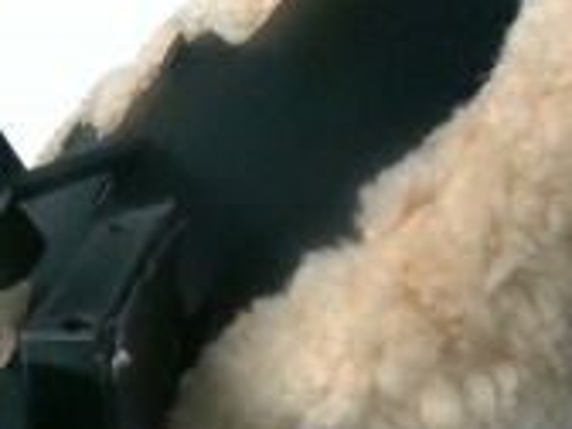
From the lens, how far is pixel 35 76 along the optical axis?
39.9 cm

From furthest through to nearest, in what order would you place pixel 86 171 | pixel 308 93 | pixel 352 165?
pixel 86 171 → pixel 308 93 → pixel 352 165

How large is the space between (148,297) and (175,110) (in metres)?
0.091

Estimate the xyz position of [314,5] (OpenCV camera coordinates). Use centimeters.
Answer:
(0.5, -3.7, 13.0)

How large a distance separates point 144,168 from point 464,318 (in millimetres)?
106

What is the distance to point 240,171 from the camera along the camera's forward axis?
0.121m

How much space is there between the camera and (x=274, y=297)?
0.089m

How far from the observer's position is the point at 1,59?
0.436 metres

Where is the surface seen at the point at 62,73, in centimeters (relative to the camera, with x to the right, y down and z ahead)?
(-11.4, -7.2, 38.0)

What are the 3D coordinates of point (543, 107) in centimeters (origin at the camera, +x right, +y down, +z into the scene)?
(2.3, -0.9, 6.5)

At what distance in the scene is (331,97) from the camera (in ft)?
0.341

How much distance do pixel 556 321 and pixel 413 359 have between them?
0.014m

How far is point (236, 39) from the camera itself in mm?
161

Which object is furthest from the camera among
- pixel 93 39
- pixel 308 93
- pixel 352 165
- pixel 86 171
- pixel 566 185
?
pixel 93 39

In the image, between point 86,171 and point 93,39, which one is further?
point 93,39

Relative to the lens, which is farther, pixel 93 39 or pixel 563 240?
pixel 93 39

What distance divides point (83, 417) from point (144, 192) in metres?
0.089

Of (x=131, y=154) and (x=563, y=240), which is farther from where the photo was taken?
(x=131, y=154)

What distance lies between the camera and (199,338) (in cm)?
9.5

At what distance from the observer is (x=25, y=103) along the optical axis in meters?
0.393

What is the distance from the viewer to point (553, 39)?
0.218 ft

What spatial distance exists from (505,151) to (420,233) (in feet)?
0.039

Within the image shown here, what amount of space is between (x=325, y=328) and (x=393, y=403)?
0.42 inches
